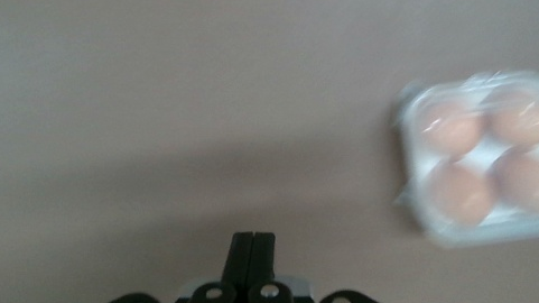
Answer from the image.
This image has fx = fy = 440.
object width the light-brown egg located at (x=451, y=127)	3.9 cm.
